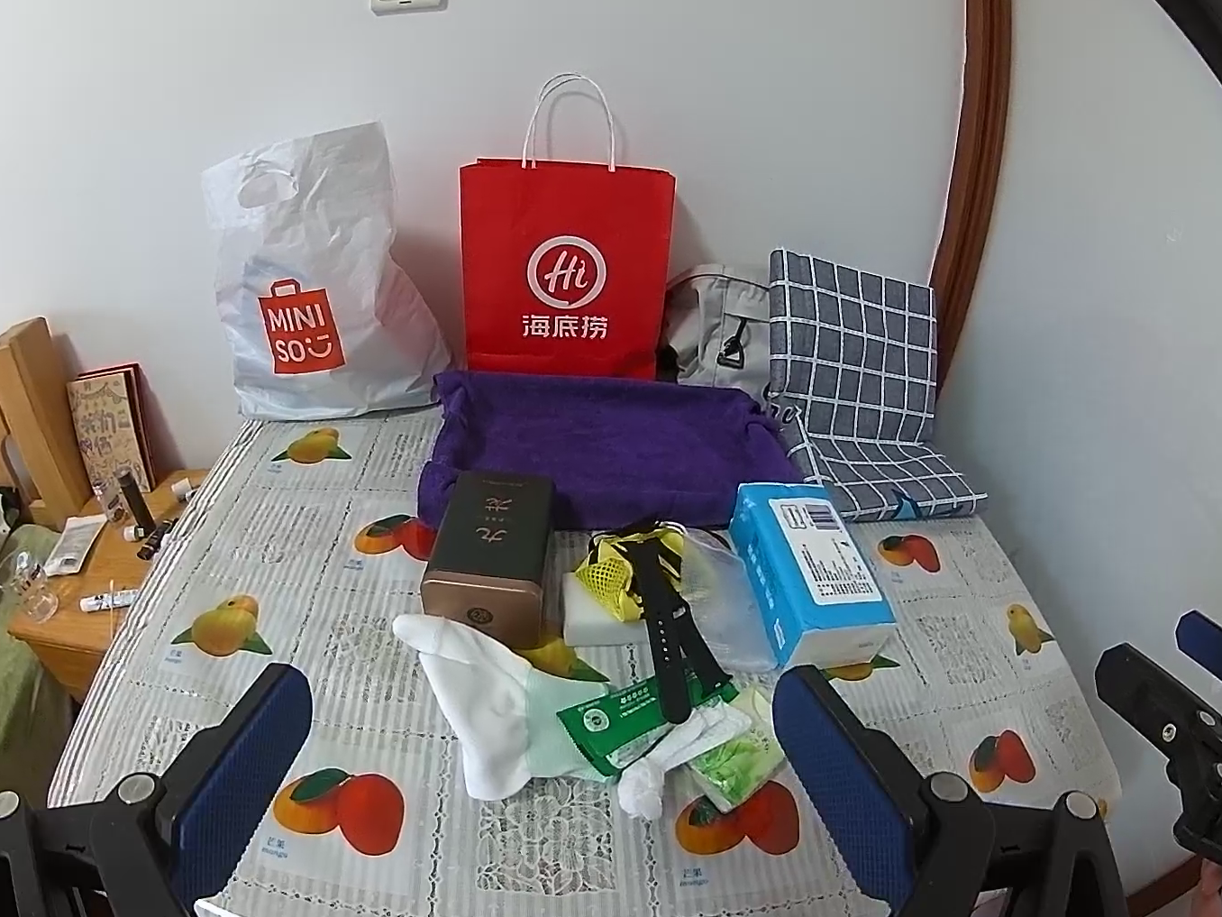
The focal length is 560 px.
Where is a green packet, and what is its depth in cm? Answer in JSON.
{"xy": [625, 719], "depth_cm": 33.4}
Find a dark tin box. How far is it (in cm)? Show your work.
Position in the image: (495, 557)
Endpoints: (431, 551), (547, 565)
Span in the image = sqrt((547 - 431)^2 + (565 - 551)^2) = 117 px
Actual span ≈ 7.9 cm
Distance = focal length * actual span / span in the image = 560 * 7.9 / 117 = 37.8 cm
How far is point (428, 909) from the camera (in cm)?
24.4
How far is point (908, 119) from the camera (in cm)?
51.3
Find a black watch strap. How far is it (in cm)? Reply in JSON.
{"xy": [670, 643], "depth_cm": 35.6}
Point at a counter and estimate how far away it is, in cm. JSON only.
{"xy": [553, 868], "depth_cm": 26.9}
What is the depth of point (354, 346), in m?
0.521
